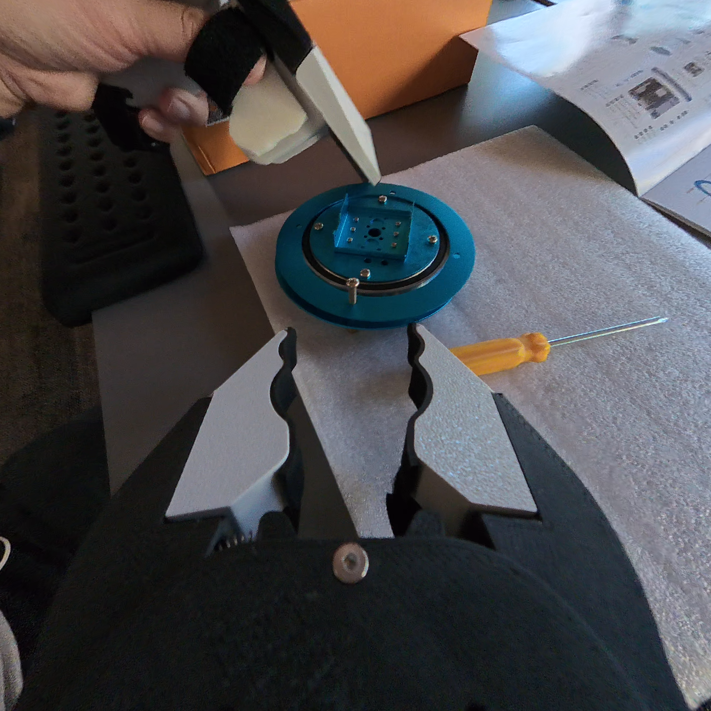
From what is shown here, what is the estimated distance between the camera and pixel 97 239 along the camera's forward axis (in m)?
0.201

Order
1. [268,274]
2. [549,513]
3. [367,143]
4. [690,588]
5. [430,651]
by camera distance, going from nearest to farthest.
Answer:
[430,651], [549,513], [690,588], [367,143], [268,274]

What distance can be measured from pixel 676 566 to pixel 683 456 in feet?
0.162

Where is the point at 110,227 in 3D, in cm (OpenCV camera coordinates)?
(-17.5, -9.1, 21.2)

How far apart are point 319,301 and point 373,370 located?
0.050 metres

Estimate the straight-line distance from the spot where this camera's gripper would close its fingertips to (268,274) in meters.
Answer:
0.089

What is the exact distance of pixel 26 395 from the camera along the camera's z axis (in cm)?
96.1

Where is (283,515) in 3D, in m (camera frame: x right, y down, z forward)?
(-0.015, 0.032, 0.060)

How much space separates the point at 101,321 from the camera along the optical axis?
197 mm

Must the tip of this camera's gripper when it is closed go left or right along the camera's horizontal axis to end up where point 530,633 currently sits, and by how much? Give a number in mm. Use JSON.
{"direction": "right", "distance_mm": 27}

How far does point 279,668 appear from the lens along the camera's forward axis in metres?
0.040

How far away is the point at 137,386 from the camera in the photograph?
176 millimetres

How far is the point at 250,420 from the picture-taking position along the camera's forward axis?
0.083 metres

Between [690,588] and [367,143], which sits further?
[367,143]

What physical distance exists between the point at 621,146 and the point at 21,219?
207.8 cm

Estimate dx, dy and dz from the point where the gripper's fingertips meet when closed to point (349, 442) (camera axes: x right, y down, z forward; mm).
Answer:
(-1, 58, 0)

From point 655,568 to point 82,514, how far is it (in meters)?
0.373

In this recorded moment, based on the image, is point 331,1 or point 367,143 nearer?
point 367,143

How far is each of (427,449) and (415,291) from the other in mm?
110

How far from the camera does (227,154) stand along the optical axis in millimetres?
250

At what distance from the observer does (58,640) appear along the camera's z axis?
45 millimetres

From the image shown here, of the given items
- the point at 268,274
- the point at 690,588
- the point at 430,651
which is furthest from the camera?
the point at 268,274

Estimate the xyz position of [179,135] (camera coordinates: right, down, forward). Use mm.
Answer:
(-170, -213, 289)

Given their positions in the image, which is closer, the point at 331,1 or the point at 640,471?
the point at 640,471

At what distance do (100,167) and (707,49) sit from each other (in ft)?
1.690

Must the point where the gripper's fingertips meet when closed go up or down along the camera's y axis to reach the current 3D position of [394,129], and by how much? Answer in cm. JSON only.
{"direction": "up", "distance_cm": 19.8}

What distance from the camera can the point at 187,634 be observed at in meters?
0.043
